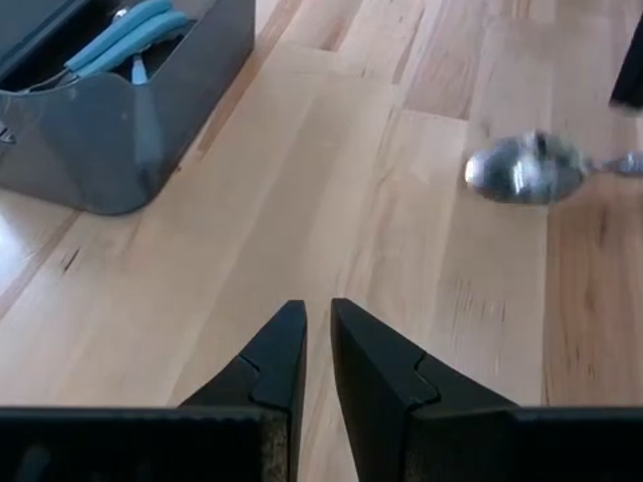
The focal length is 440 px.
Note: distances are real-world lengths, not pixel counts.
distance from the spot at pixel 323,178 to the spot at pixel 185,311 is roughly 9.9 centimeters
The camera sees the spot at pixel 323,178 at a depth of 23.1 centimeters.
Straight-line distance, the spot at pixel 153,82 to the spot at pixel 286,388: 16.9 centimeters.
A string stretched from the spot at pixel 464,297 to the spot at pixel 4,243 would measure 22.1 centimeters.
